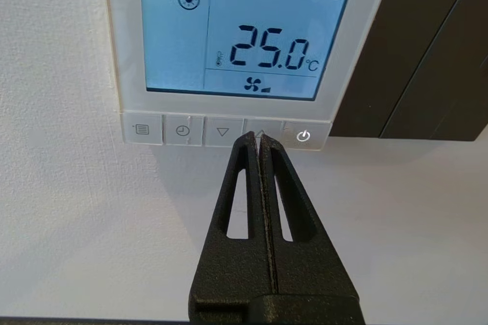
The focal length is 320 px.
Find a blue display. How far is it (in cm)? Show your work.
Location: (241, 28)
Edges: (144, 37), (333, 37)
Span in the image = 333 - 144 = 189 px
Real span ≈ 6.2 cm
Depth = focal length × real span / span in the image = 320 × 6.2 / 189 = 10.5 cm
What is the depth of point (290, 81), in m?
0.115
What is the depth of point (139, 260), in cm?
20.2
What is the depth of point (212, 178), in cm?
16.7
